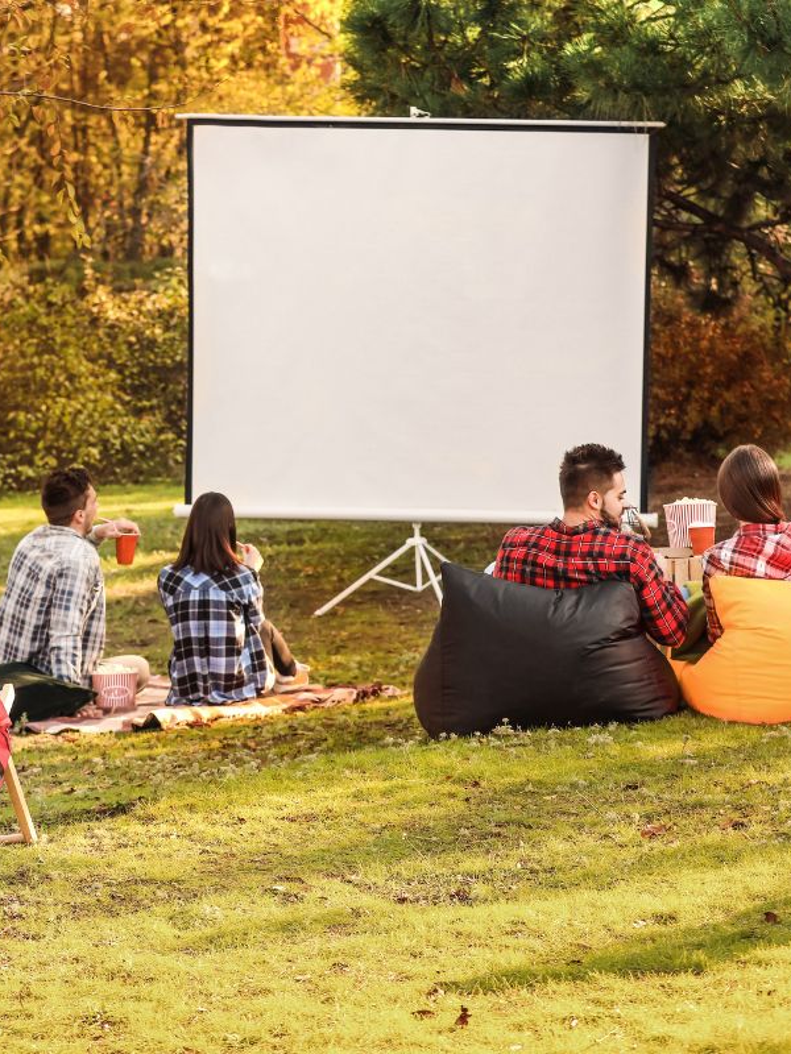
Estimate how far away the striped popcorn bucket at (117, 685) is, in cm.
1303.5
